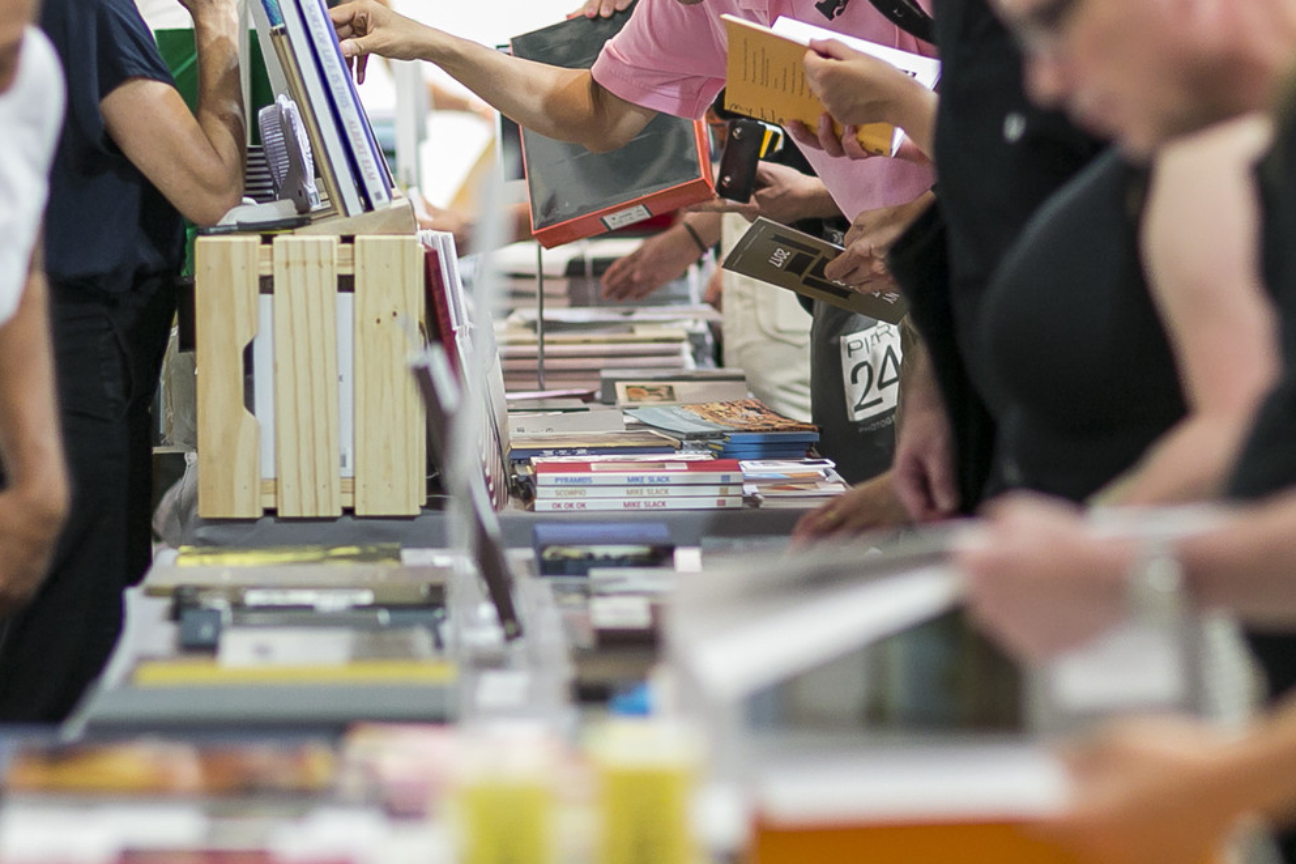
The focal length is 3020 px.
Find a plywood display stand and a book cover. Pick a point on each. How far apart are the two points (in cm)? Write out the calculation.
Plywood display stand: pixel (310, 374), depth ≈ 362.9 cm
Book cover: pixel (639, 505), depth ≈ 365.9 cm
Gap in the image plane ≈ 42.7 cm
Depth gap = 365.9 - 362.9 = 3.0 cm
Straight-line distance = √(gap in the image plane² + depth gap²) = √(42.7² + 3.0²) = 42.8 cm
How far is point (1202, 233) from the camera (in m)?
2.362
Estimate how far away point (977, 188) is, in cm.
303.7
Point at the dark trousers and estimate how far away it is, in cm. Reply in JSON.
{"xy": [98, 507], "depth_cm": 400.4}
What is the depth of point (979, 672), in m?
2.142
